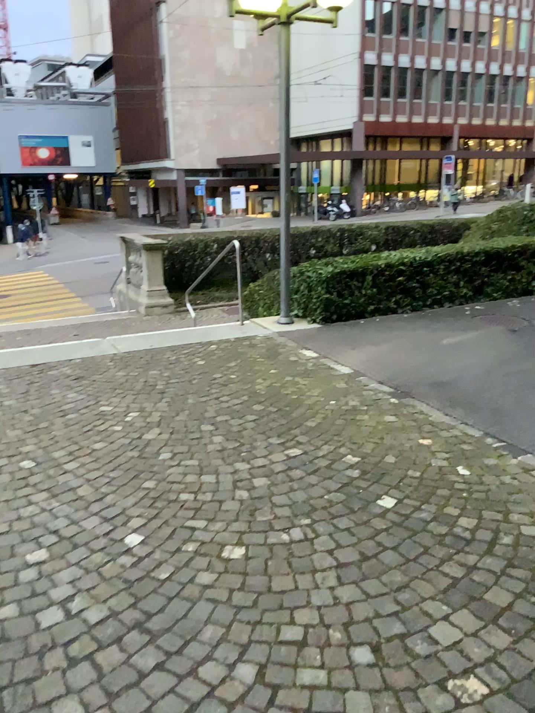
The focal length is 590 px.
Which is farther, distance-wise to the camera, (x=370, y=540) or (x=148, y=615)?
(x=370, y=540)

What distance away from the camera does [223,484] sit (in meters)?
3.12

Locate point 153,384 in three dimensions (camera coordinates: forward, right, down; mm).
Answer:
(4715, -901, 284)

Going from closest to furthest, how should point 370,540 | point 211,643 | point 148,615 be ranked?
point 211,643, point 148,615, point 370,540

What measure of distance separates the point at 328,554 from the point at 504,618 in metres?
0.71

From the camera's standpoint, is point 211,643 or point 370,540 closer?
point 211,643

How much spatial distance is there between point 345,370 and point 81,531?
2.82 metres

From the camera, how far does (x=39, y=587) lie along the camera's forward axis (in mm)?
2324

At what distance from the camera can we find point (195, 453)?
3.49 meters

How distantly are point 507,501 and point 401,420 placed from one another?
3.68 ft

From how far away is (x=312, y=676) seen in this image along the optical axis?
6.10 ft

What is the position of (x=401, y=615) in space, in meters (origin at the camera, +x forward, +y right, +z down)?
(2.13, 0.49, 0.96)

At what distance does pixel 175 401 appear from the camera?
4.37 meters

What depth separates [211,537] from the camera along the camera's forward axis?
2.63m

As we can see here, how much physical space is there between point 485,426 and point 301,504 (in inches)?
62.3

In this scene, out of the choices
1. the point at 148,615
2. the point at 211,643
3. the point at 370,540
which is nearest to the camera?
the point at 211,643

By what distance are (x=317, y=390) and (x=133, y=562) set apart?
236cm

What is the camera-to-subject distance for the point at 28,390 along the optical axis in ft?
15.2

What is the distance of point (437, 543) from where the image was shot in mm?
2557

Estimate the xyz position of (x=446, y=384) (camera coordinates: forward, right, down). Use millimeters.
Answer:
(4625, 1402, 279)

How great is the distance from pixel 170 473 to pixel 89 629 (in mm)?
1200

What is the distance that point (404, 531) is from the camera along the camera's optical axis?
2.65m
